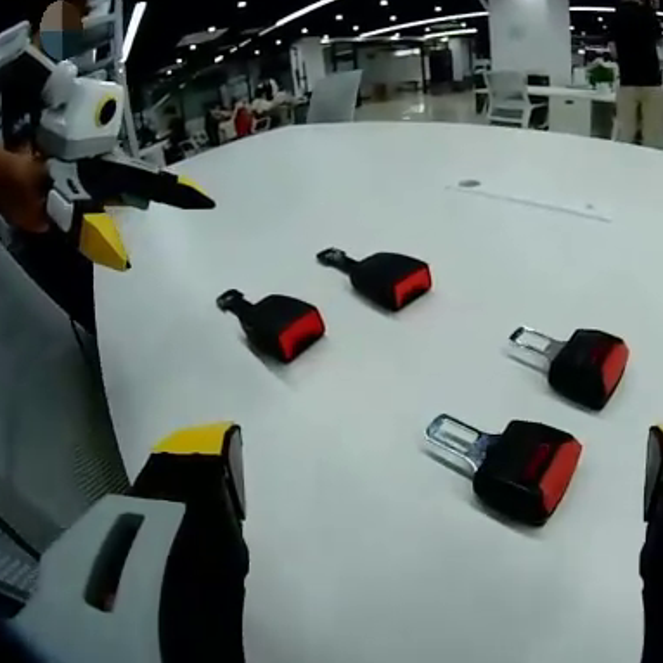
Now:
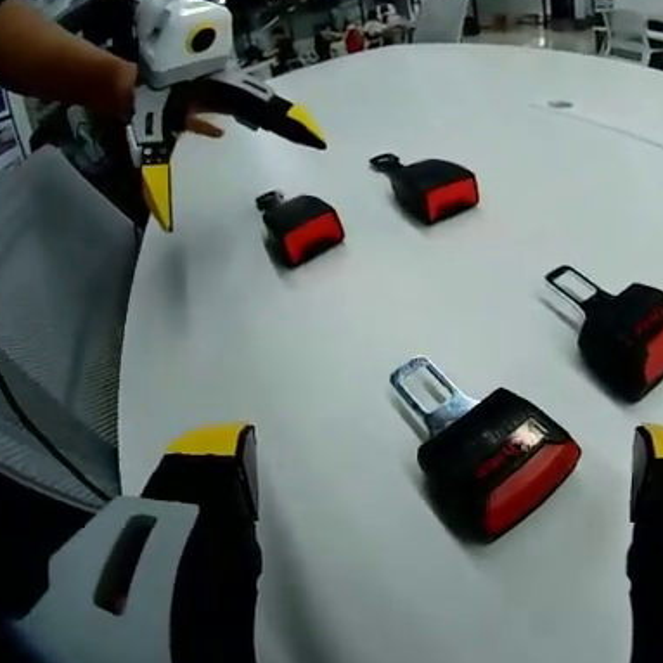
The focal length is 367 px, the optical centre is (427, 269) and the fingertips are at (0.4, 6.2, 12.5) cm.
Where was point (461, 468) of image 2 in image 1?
[510, 477]
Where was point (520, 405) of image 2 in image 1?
[535, 427]
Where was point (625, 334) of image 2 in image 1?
[583, 365]
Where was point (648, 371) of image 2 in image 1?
[606, 386]
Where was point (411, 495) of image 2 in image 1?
[470, 513]
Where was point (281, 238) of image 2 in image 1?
[274, 338]
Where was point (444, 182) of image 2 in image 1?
[405, 274]
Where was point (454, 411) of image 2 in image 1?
[484, 445]
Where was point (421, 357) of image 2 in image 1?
[442, 414]
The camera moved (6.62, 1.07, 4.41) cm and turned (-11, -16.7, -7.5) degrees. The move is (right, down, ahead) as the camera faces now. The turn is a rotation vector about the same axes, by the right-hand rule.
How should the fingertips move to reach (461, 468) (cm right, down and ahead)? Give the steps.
Same point in image 1: (510, 477)
Lens distortion: large, but it mostly cancels out here
Without the rotation = (510, 477) rotated by (11, 16.7, 7.5) degrees = (595, 423)
Parallax in x = 595 - 461 = 134 px
Pixels from centre = 595 - 427 = 168 px
Depth = (focal length * move right - pixels from centre * move ahead) / parallax = (367 * 6.62 - 168 * 4.41) / 134 = (2429.54 - 740.88) / 134 = 1688.66 / 134 = 12.6 cm
Right of the camera ≈ 1.3 cm
Down from the camera ≈ 7.7 cm
From the fingertips = (right, down, depth) - fingertips = (1.3, 7.7, 12.6) - (0.4, 6.2, 12.5) = (0.9, 1.5, 0.1) cm
Between the fingers? maybe
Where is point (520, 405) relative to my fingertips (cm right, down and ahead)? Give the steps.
Same point in image 1: (535, 427)
Lens distortion: large, but it mostly cancels out here
Without the rotation = (535, 427) rotated by (11, 16.7, 7.5) degrees = (633, 384)
Parallax in x = 633 - 520 = 113 px
Pixels from centre = 633 - 427 = 206 px
Depth = (focal length * move right - pixels from centre * move ahead) / parallax = (367 * 6.62 - 206 * 4.41) / 113 = (2429.54 - 908.46) / 113 = 1521.08 / 113 = 13.5 cm
Right of the camera ≈ 3.7 cm
Down from the camera ≈ 5.4 cm
From the fingertips = (right, down, depth) - fingertips = (3.7, 5.4, 13.5) - (0.4, 6.2, 12.5) = (3.3, -0.8, 1.0) cm
Between the fingers? maybe
